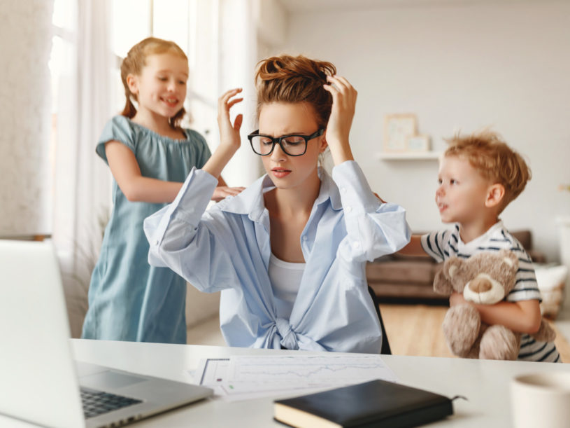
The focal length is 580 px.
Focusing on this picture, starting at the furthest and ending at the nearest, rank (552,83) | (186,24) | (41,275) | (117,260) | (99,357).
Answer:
(552,83) → (186,24) → (117,260) → (99,357) → (41,275)

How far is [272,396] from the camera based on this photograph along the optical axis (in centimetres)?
79

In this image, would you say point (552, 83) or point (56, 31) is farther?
point (552, 83)

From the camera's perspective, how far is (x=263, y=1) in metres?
5.92

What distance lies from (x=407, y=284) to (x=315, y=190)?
4376mm

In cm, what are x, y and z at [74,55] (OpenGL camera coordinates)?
(-113, 85, -313)

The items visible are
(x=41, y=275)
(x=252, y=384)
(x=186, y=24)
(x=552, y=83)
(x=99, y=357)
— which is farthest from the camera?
(x=552, y=83)

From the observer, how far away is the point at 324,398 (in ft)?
2.27

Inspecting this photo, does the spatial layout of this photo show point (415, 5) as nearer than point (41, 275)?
No

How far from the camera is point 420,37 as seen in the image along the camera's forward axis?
648cm

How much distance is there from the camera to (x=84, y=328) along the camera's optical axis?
1.64m

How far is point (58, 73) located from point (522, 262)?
8.95ft

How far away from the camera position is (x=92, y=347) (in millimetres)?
1115

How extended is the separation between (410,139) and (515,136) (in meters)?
1.11

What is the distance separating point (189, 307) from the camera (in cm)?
441

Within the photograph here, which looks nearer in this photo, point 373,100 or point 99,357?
point 99,357

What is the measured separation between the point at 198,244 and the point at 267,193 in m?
0.25

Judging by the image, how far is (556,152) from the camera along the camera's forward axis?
6158 mm

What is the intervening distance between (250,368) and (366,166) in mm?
5894

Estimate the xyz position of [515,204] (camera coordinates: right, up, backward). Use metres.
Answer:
(2.49, 0.11, -6.23)

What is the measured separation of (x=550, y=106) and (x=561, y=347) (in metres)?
3.26

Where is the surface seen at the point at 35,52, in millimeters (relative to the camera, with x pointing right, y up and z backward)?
(-1286, 832, -3002)

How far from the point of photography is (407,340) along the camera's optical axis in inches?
158
